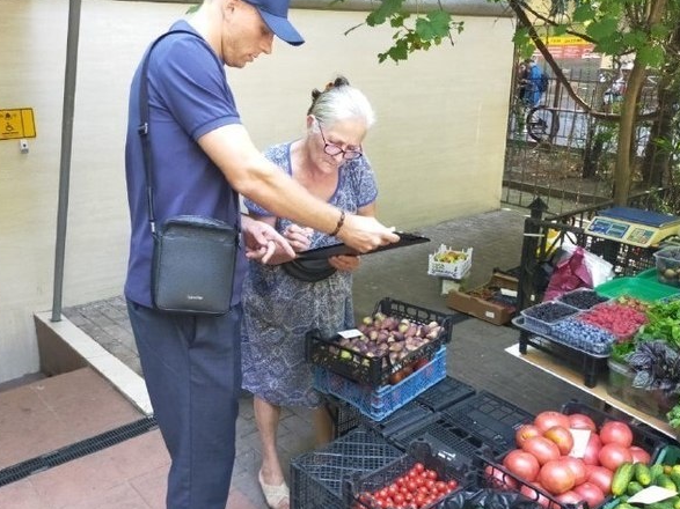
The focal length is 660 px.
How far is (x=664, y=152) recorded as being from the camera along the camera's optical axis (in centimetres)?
776

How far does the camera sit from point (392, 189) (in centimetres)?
729

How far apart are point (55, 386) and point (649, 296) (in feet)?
11.3

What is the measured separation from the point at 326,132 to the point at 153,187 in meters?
0.76

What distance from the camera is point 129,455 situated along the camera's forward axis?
3334 millimetres

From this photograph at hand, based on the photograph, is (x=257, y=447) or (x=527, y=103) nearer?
(x=257, y=447)

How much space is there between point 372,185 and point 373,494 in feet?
4.12

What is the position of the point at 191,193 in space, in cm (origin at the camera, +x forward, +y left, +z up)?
(191, 43, 18)

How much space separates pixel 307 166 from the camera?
268 centimetres

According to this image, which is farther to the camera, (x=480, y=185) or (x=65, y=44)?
(x=480, y=185)

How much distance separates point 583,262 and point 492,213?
4.35 m

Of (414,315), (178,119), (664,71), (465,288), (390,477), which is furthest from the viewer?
(664,71)

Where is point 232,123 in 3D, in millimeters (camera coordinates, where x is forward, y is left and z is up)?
(1809, 296, 361)

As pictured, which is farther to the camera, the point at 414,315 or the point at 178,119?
the point at 414,315

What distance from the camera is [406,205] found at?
749 centimetres

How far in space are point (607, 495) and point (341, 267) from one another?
1243 millimetres

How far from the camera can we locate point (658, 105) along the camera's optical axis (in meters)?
7.97

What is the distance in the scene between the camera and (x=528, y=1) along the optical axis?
8.26 m

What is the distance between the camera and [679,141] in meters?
7.57

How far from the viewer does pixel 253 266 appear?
8.97ft

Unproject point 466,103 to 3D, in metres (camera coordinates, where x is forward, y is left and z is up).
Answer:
(7.79, -1.47, 1.77)

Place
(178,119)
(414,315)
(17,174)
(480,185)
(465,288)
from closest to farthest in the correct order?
(178,119), (414,315), (17,174), (465,288), (480,185)

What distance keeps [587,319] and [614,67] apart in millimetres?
6158
